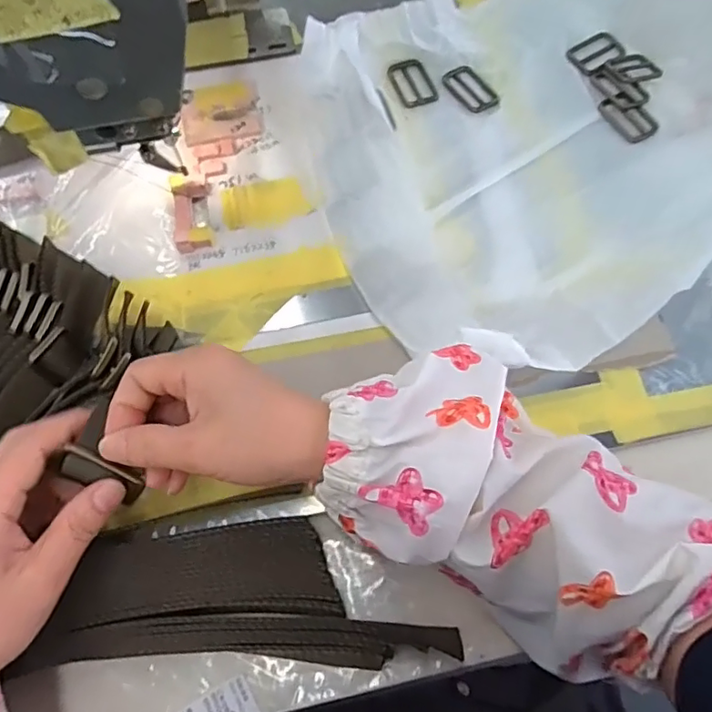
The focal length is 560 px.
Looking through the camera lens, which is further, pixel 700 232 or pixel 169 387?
pixel 700 232

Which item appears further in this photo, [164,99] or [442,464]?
[164,99]

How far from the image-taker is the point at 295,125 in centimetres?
42.1

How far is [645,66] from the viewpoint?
438 millimetres

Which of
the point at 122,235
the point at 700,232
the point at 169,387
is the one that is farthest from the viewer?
the point at 122,235

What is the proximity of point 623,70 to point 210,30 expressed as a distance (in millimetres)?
329

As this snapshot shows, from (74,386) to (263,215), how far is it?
172 millimetres

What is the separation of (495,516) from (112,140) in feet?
0.95

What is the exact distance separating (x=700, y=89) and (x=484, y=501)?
1.261 ft

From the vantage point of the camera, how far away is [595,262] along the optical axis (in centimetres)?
36.7

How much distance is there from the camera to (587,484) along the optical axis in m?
0.25

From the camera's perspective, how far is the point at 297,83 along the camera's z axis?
42.6 cm

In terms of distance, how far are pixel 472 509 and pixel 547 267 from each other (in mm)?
197

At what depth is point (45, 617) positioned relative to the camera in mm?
249

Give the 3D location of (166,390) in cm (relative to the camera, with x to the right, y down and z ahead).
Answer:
(-8.8, 1.6, 26.2)

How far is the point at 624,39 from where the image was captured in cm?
45.1

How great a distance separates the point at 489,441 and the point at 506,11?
1.264ft

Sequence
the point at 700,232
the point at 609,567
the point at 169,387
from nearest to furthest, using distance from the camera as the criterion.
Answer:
the point at 609,567, the point at 169,387, the point at 700,232

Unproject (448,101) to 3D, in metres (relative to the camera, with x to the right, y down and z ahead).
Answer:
(0.070, -0.194, 0.428)

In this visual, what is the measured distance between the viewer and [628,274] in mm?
358

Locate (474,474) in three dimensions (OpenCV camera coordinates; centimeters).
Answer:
(5.1, 5.1, 23.9)

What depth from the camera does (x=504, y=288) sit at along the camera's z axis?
1.209 ft
